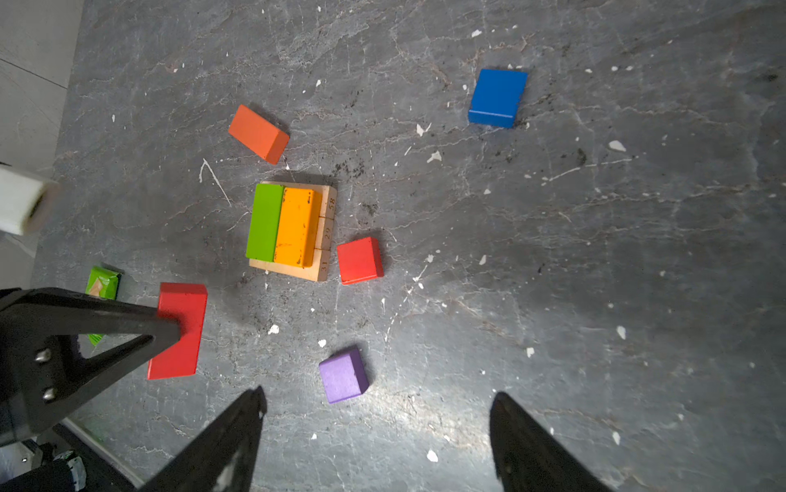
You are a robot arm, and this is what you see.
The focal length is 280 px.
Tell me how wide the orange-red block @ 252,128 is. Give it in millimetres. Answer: The orange-red block @ 252,128: about 29 millimetres.
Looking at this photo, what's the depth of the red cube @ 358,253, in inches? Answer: I'd estimate 8.3 inches.
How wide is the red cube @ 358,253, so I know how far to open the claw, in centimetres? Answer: My estimate is 3.3 centimetres.
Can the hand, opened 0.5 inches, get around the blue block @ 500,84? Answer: No.
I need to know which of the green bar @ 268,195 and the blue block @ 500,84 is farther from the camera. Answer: The green bar sits farther back.
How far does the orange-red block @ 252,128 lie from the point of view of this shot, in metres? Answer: I'd say 0.261 metres.
